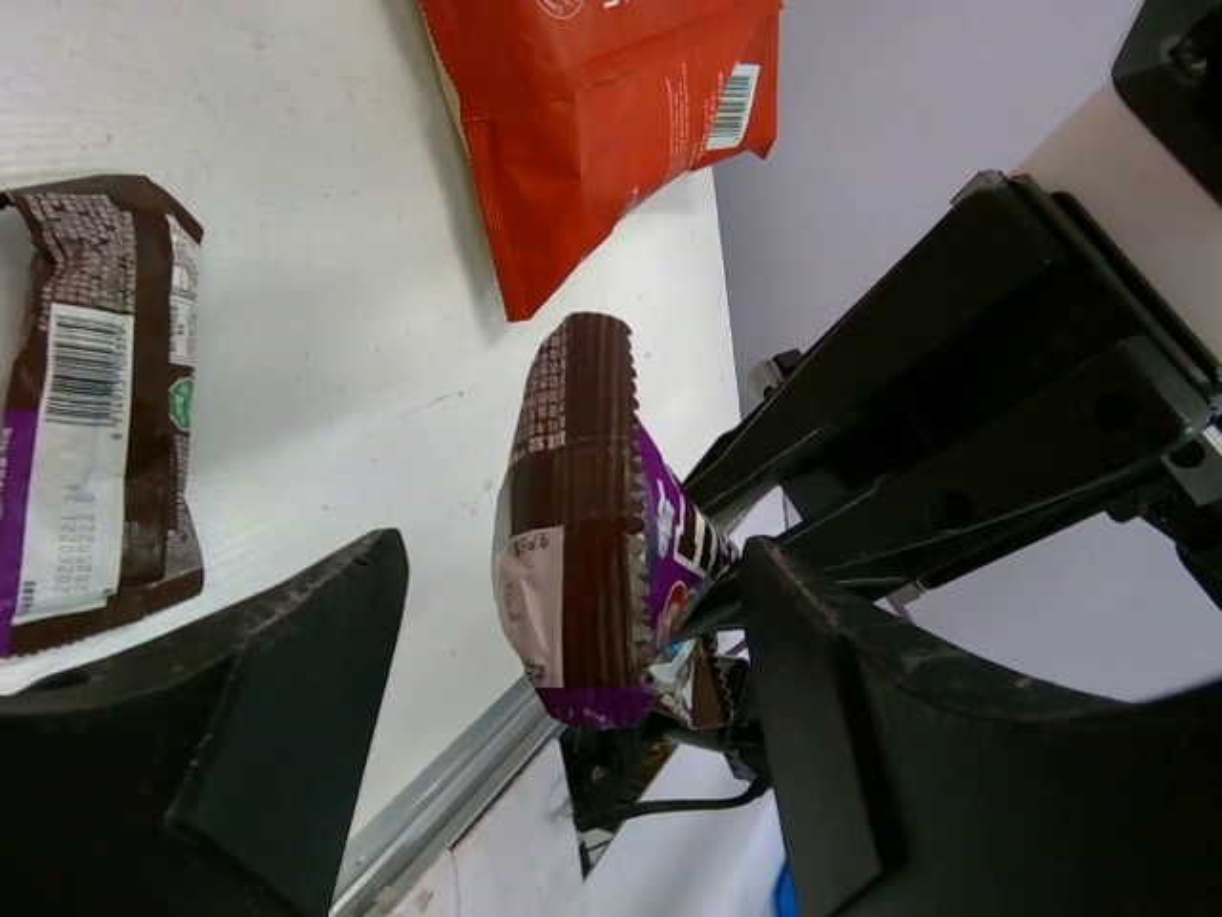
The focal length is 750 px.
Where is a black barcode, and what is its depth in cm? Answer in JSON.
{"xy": [86, 392], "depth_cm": 19.6}
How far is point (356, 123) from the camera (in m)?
0.296
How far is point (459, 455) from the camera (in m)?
0.354
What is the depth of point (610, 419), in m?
0.138
